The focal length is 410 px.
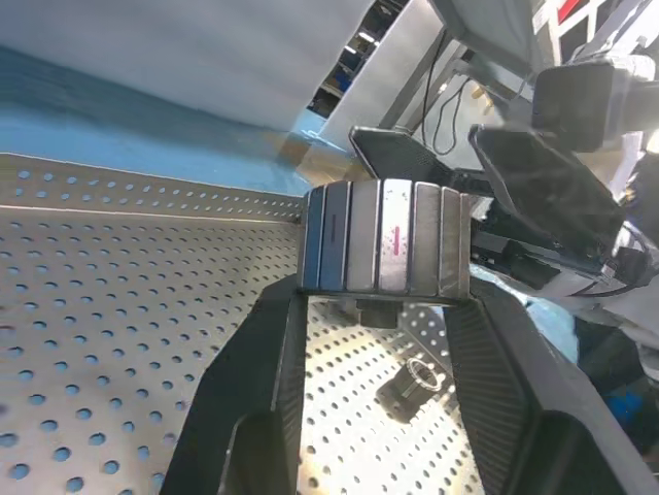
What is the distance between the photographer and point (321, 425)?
0.268m

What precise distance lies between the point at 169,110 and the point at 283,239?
0.300 metres

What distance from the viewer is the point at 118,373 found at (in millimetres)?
222

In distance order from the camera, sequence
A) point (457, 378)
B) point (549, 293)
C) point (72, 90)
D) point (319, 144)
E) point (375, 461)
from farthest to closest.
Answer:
point (319, 144)
point (72, 90)
point (375, 461)
point (549, 293)
point (457, 378)

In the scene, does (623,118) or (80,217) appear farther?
(80,217)

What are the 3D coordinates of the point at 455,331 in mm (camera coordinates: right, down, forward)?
(30, 19, 93)

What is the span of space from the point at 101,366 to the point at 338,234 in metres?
0.194

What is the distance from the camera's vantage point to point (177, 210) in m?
0.371

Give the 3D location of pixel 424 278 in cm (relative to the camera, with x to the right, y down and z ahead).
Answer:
(2.0, 0.6, 8.3)

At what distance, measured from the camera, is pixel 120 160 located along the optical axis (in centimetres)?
40.3

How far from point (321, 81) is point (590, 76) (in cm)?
78.1

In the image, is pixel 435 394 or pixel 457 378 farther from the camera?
pixel 435 394

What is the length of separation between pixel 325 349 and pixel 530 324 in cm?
27.2

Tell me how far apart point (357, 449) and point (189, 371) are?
0.121 meters

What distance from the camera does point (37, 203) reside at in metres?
0.278

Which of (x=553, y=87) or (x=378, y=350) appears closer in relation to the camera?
(x=553, y=87)

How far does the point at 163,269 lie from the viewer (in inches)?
12.27

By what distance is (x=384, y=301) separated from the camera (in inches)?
3.65

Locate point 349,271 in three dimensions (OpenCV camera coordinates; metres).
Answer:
(0.005, 0.004, 0.087)

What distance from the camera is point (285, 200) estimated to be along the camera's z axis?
482 millimetres

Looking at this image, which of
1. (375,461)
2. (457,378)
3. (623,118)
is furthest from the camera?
(375,461)

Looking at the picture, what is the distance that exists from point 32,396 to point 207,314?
0.408 ft

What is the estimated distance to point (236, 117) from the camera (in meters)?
0.750
